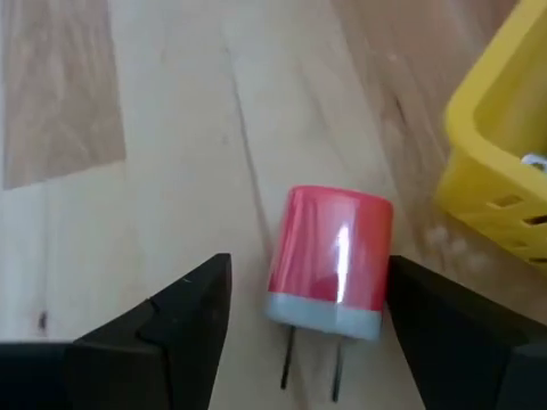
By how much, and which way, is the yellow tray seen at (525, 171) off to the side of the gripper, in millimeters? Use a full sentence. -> The left-right offset of the yellow tray seen at (525, 171) with respect to the end effector is 33 millimeters to the right.
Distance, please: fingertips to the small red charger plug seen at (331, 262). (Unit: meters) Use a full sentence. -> Measured at the fingertips, my distance to the small red charger plug seen at (331, 262) is 0.020 meters.
